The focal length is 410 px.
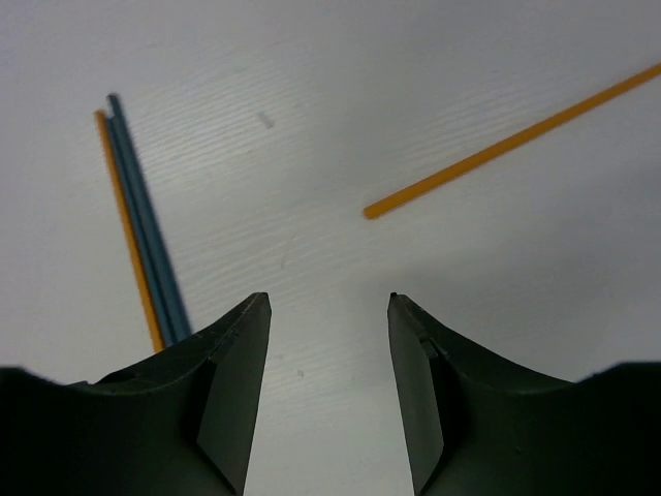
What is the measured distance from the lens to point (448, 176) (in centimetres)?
21.5

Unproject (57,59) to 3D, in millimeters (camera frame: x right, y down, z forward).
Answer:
(-153, -106, 229)

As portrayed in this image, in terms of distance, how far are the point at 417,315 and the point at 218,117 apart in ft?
0.541

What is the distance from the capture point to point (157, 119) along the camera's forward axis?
228 millimetres

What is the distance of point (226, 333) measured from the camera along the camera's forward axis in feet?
0.335

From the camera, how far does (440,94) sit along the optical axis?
0.683 ft

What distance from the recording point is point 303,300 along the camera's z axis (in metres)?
0.237

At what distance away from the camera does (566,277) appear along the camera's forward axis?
217 mm

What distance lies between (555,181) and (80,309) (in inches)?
11.33

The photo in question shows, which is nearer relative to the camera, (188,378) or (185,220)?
(188,378)

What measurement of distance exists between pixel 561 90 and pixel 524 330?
4.99 inches

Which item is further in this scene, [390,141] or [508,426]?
[390,141]

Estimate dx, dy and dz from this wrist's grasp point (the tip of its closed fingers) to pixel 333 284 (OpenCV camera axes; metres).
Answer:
(0.003, 0.001, 0.084)

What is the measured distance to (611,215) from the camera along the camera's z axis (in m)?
0.209

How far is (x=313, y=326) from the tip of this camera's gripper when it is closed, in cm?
9.4

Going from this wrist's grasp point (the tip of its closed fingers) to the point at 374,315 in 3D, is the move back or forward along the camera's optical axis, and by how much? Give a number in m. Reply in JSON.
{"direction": "forward", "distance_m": 0.084}

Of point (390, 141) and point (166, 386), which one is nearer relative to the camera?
point (166, 386)

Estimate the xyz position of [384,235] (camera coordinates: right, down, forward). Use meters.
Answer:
(0.032, -0.006, 0.224)

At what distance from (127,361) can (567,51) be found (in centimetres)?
30.4

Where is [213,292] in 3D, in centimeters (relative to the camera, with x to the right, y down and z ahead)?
(-6.8, 2.8, 24.2)

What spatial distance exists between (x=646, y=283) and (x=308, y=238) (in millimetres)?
182

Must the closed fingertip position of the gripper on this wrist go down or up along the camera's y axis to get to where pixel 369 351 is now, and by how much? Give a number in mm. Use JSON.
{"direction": "down", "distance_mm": 41}

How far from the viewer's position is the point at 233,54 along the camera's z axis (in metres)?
0.217

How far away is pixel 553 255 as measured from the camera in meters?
0.216

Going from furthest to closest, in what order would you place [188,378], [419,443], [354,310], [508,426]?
[354,310] → [419,443] → [188,378] → [508,426]

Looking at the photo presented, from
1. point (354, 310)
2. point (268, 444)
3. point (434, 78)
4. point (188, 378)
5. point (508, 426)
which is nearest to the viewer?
point (508, 426)

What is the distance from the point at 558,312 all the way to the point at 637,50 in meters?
0.135
